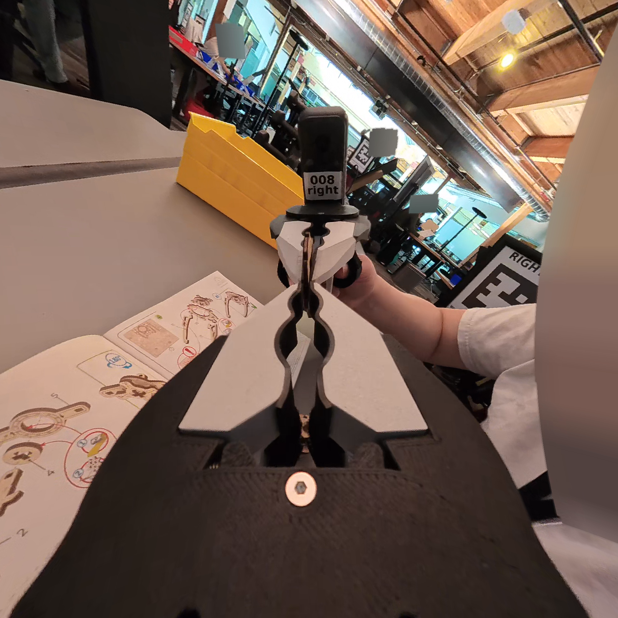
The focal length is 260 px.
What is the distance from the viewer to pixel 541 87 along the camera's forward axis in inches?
142.52

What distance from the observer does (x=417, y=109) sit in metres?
4.970

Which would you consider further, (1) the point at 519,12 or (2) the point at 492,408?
(1) the point at 519,12

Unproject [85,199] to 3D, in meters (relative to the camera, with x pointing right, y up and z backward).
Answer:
(-0.228, 0.112, -0.265)

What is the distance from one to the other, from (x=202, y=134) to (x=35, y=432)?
1.338 feet

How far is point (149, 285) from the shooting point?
233 millimetres

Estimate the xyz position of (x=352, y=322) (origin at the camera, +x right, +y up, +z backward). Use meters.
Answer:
(0.017, -0.005, -0.102)

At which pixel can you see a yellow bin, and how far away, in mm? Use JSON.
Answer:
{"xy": [234, 180], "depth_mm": 410}

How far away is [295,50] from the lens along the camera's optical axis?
480.5 cm

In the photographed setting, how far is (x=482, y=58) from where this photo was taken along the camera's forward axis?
4.038m

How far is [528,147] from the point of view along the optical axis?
16.182ft

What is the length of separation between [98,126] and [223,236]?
264 millimetres

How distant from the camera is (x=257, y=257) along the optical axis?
0.403 meters

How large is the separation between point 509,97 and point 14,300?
20.410ft

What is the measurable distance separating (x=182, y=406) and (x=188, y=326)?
0.169m

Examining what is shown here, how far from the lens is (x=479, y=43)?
3.542 meters

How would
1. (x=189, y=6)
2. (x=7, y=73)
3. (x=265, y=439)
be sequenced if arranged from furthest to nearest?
(x=189, y=6) > (x=7, y=73) > (x=265, y=439)

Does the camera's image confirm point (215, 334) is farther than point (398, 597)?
Yes
